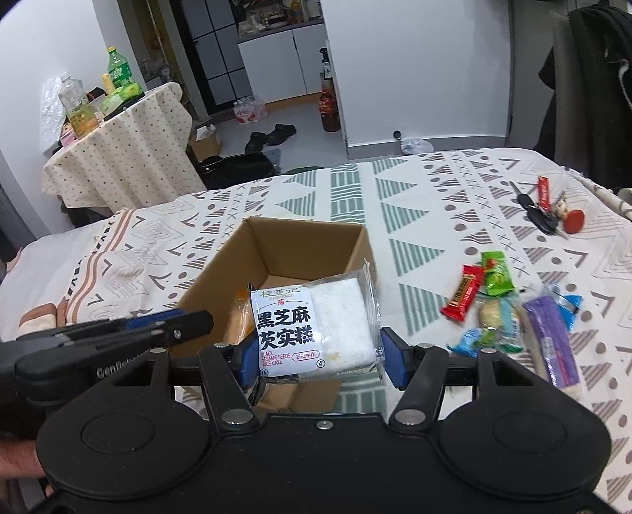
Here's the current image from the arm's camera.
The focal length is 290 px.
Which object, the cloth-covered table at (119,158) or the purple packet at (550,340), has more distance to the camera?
The cloth-covered table.

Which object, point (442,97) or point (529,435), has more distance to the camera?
Point (442,97).

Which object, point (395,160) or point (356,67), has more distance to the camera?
Point (356,67).

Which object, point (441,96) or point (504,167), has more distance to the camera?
Point (441,96).

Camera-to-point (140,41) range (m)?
About 2.050 meters.

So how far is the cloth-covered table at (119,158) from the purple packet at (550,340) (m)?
About 1.037 meters.

